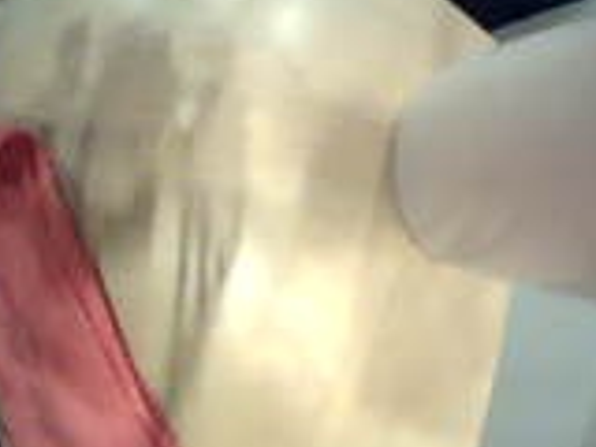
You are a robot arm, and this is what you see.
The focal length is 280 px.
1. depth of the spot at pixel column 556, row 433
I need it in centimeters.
approx. 39.7 centimeters
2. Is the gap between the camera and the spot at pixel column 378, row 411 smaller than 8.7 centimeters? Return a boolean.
false
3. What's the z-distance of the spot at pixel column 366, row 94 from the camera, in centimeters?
approx. 17.0 centimeters
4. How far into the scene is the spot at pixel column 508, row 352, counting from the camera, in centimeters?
approx. 57.4 centimeters
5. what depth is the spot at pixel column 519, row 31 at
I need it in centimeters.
approx. 62.5 centimeters
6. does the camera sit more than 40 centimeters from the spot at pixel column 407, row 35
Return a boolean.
false
